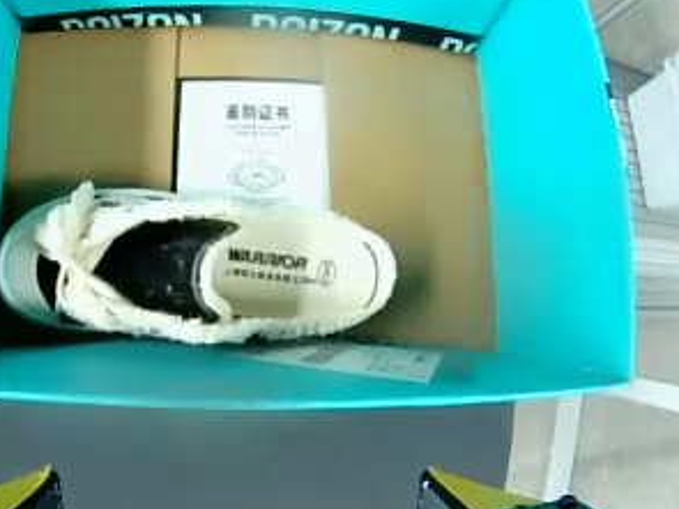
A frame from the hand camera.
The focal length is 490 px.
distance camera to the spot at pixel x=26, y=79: 0.316m
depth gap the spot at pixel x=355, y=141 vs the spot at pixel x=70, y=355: 0.111m
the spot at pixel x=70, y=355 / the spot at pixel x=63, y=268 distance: 0.054m
